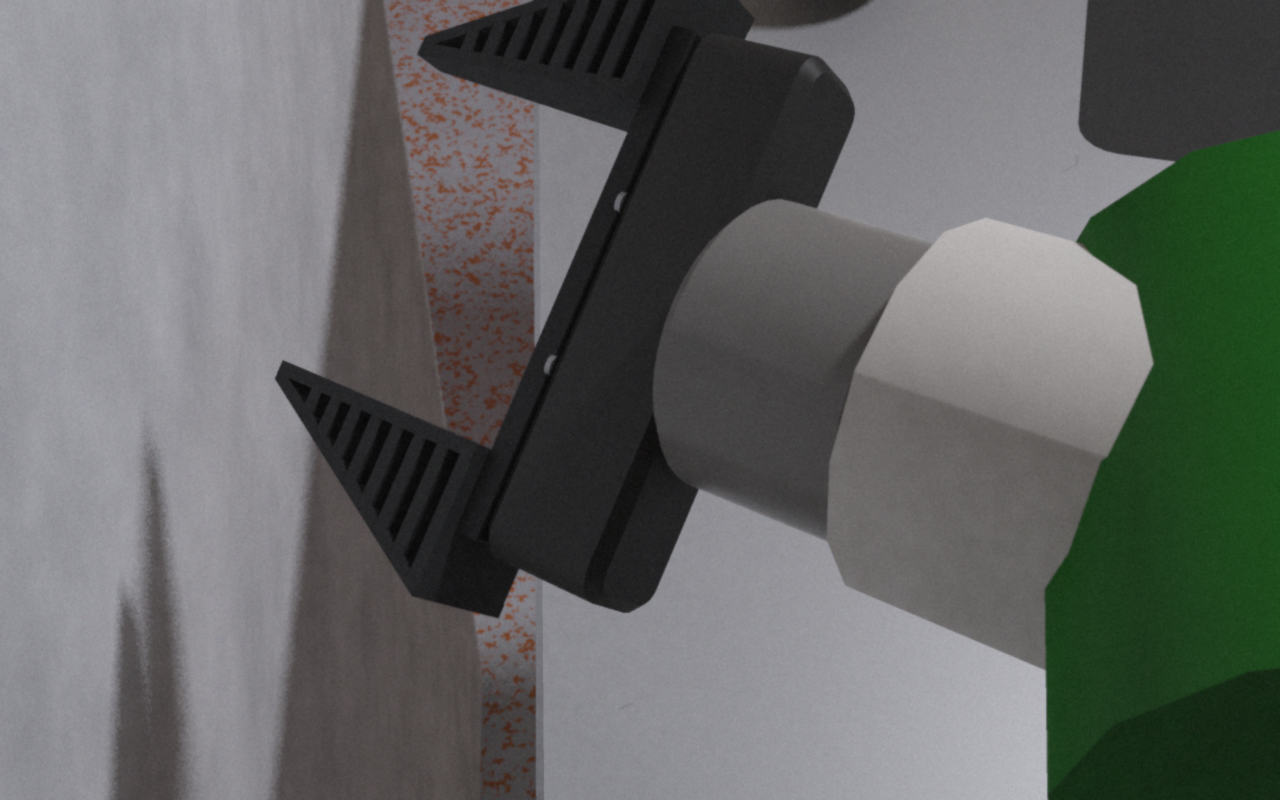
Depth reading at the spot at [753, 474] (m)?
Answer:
around 0.278 m
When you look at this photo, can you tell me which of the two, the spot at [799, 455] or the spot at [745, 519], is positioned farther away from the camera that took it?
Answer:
the spot at [745, 519]
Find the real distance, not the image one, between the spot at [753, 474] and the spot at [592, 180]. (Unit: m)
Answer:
around 0.279 m
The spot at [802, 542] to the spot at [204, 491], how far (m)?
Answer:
around 0.168 m
